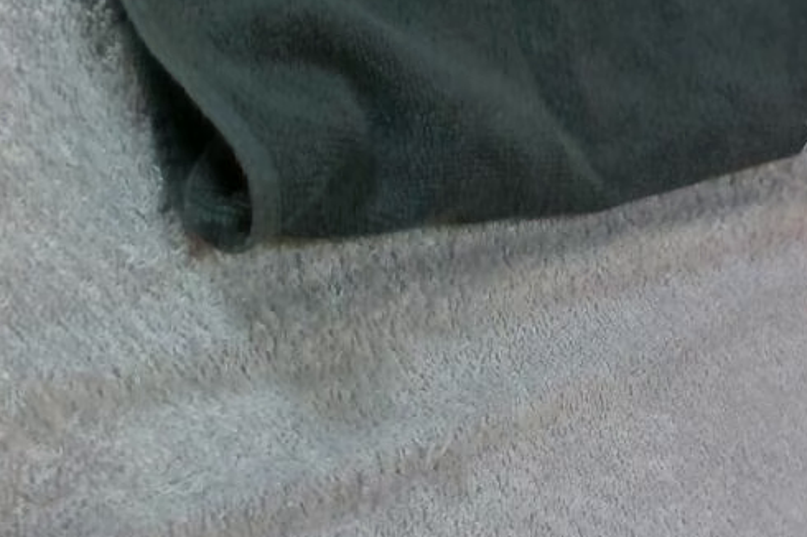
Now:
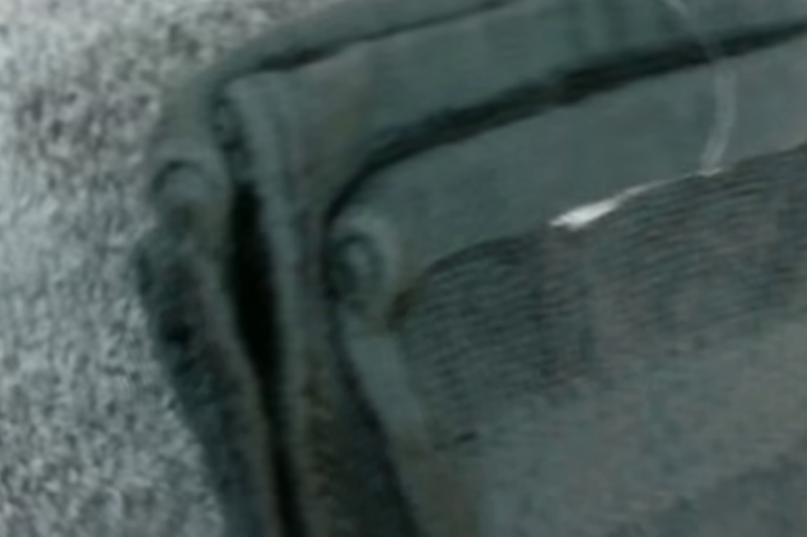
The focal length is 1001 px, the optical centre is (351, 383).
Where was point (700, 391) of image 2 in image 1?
out of view
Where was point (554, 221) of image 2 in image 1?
out of view
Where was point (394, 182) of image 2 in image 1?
out of view
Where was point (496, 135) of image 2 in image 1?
out of view
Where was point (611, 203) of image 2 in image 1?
out of view
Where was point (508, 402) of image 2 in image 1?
out of view
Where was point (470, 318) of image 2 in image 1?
out of view
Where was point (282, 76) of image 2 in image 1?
out of view
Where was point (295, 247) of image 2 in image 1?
out of view
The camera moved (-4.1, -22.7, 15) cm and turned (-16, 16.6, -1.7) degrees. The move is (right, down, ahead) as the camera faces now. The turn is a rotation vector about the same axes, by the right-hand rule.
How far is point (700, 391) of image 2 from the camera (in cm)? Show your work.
In image 1: out of view, so can't triangulate
Depth ≈ 14.5 cm
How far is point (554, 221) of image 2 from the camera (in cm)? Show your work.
In image 1: out of view, so can't triangulate
Depth ≈ 12.5 cm
